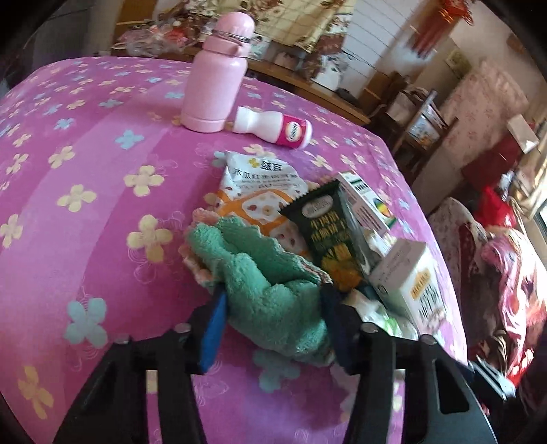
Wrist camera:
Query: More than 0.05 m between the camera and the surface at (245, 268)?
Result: yes
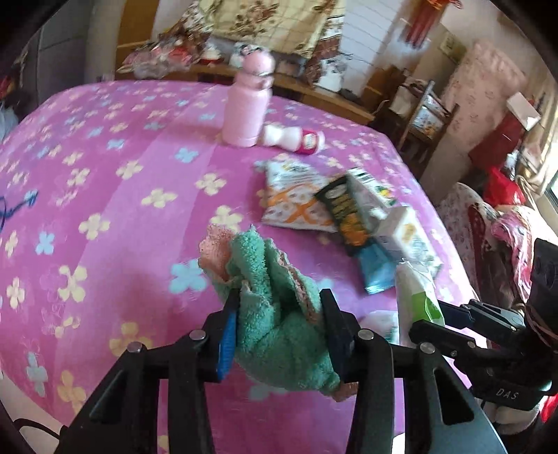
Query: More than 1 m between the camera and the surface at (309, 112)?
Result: no
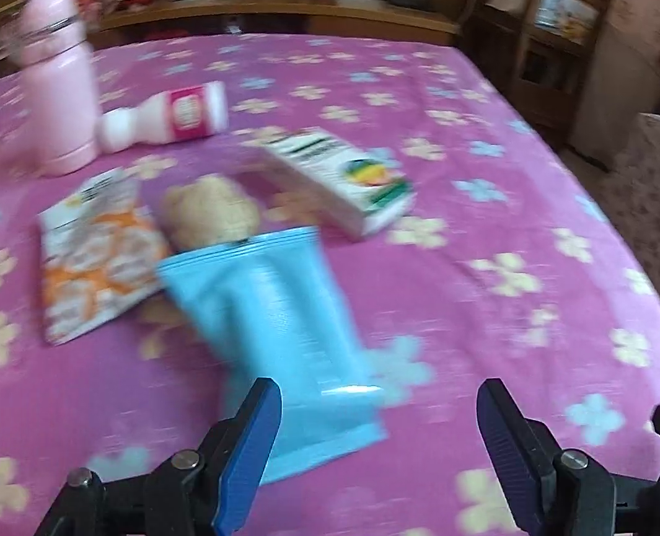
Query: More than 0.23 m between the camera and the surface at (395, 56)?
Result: yes
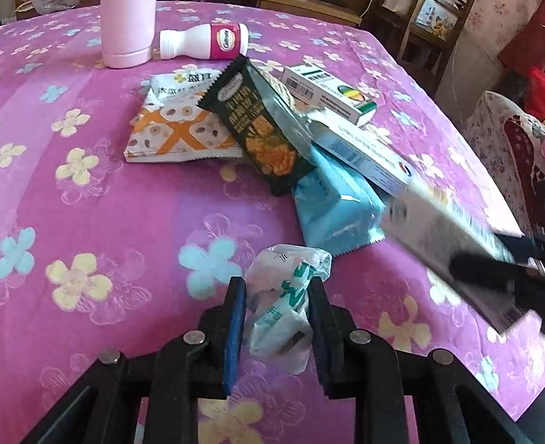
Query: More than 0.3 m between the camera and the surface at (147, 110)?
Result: no
